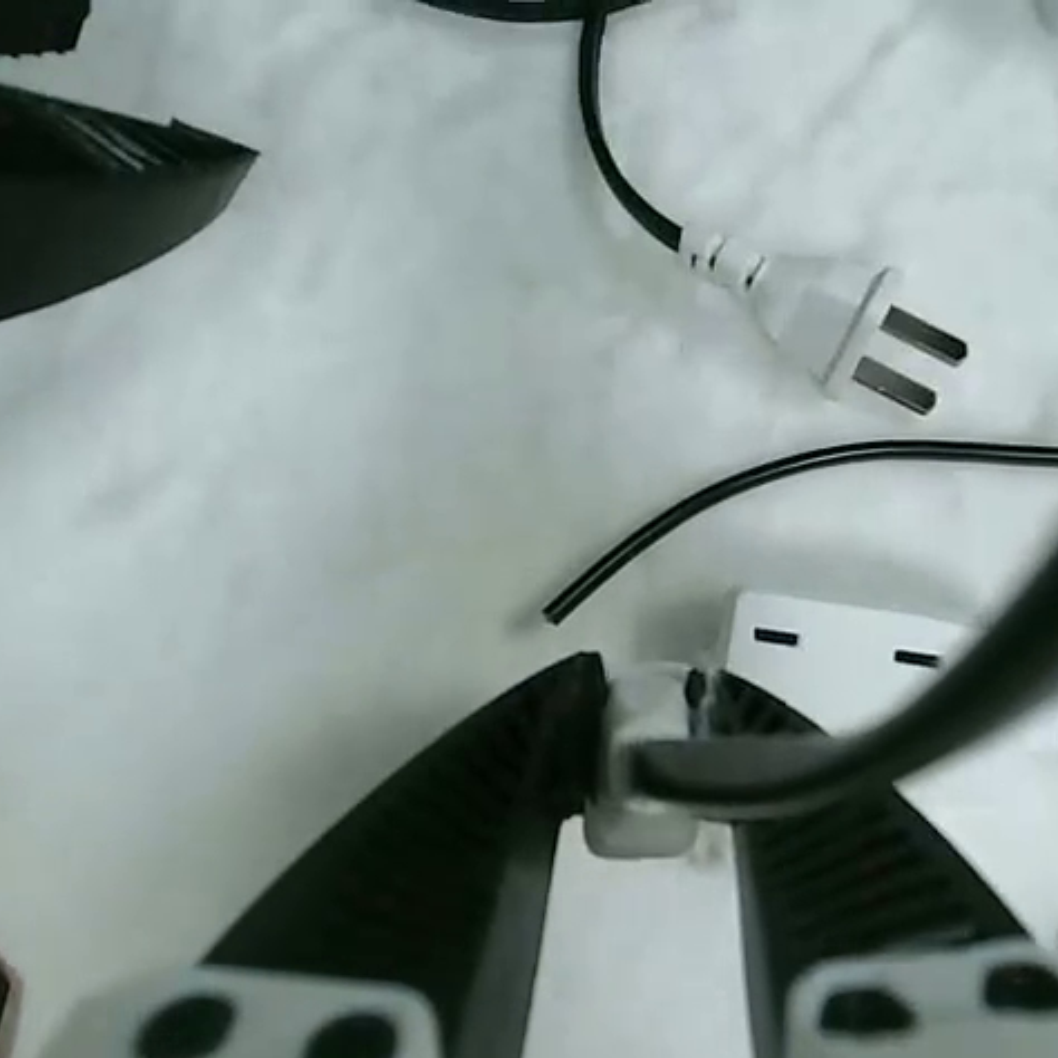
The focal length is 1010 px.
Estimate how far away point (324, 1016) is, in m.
0.072
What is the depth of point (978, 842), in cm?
16.9
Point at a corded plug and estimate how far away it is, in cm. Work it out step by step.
Location: (820, 306)
Edges: (809, 374), (831, 260)
Apparent size = sqrt((831 - 809)**2 + (374 - 260)**2) = 116 px
Actual size ~ 2.1 cm
Depth = focal length * actual size / apparent size = 1010 * 2.1 / 116 = 18.3 cm
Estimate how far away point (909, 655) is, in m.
0.172
